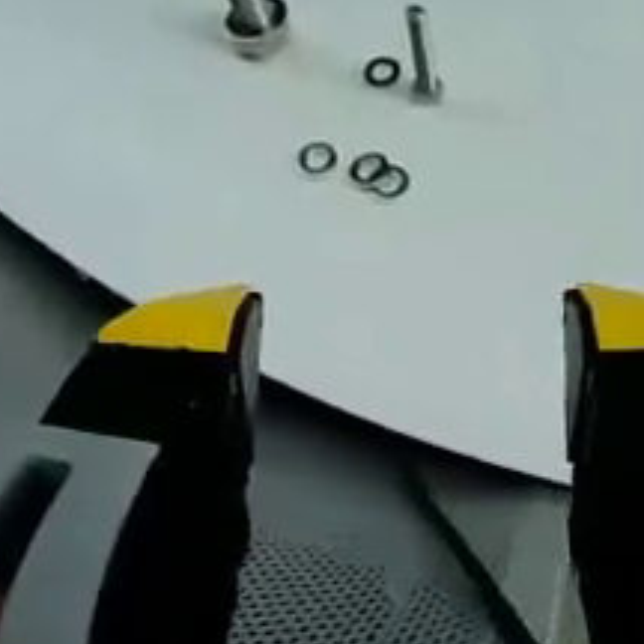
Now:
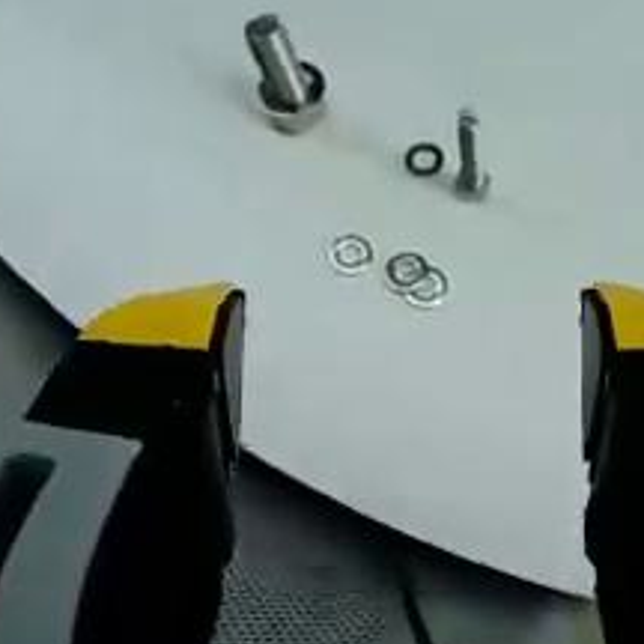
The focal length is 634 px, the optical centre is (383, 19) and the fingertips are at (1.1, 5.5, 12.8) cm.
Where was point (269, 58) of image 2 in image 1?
out of view
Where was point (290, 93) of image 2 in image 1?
[254, 18]
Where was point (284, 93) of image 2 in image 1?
[249, 18]
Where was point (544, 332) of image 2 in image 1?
[506, 221]
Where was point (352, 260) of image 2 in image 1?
[318, 165]
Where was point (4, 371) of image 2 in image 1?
[2, 329]
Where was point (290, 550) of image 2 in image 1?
[291, 456]
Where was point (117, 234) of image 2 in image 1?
[98, 168]
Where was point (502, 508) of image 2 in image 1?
[480, 400]
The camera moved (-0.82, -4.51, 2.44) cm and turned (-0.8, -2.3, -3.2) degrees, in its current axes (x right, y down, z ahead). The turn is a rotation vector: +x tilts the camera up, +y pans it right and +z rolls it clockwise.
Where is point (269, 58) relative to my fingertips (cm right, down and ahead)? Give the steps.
Match in image 1: out of view, so can't triangulate
Depth by eye: about 29.3 cm
Right of the camera = (x - centre x) * depth / focal length = (269 - 383) * 29.3 / 634 = -5.3 cm
Down from the camera = (y - centre y) * depth / focal length = (58 - 19) * 29.3 / 634 = 1.8 cm
Offset = (right, down, depth) - fingertips = (-5.3, 1.8, 29.3) - (1.1, 5.5, 12.8) = (-6.4, -3.7, 16.5) cm
Would closing now pinch that exact spot? no
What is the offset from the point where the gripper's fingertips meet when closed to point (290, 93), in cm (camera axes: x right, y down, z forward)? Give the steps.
Match in image 1: (254, 18)
Lens distortion: small
With the camera's turn undone = (254, 18) rotated by (0.8, 2.3, 3.2) degrees = (281, 3)
Shift in y = 3 - 93 = -90 px
Pixels from centre = 3 - 19 = -16 px
Depth = (focal length * move down - pixels from centre * move ahead) / shift = (634 * (-4.51) - (-16) * 2.44) / (-90) = (-2859.34 - (-39.04)) / (-90) = -2820.3 / (-90) = 31.3 cm
Right of the camera = (x - centre x) * depth / focal length = (290 - 383) * 31.3 / 634 = -4.6 cm
Down from the camera = (y - centre y) * depth / focal length = (93 - 19) * 31.3 / 634 = 3.7 cm
Offset = (right, down, depth) - fingertips = (-4.6, 3.7, 31.3) - (1.1, 5.5, 12.8) = (-5.7, -1.8, 18.5) cm
Would closing now pinch that exact spot? no
